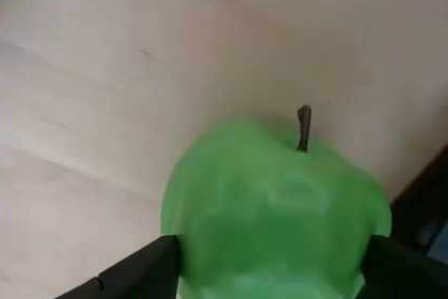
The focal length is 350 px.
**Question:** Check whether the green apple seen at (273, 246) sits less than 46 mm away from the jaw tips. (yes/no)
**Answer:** yes

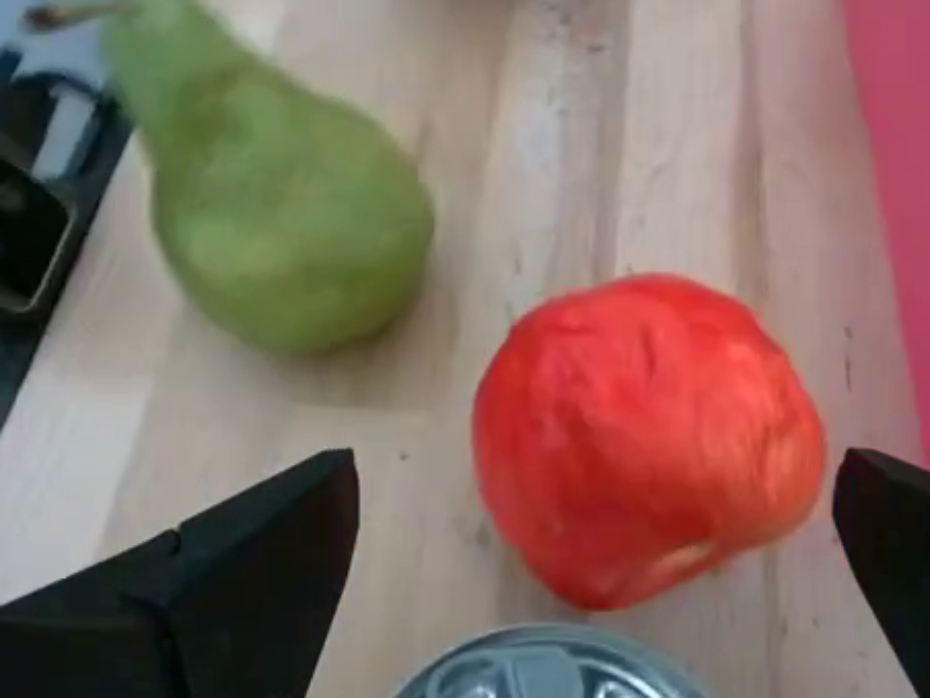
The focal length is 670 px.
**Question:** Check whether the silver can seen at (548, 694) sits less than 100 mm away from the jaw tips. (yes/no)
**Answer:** yes

